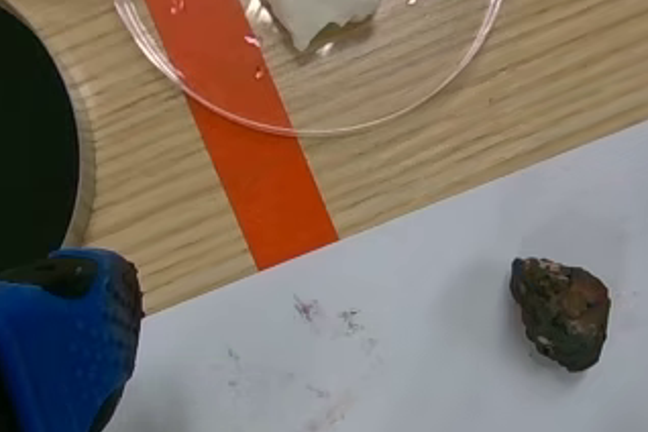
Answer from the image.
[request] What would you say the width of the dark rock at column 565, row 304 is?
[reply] 0.018 m
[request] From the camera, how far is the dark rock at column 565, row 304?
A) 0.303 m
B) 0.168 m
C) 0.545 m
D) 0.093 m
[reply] B
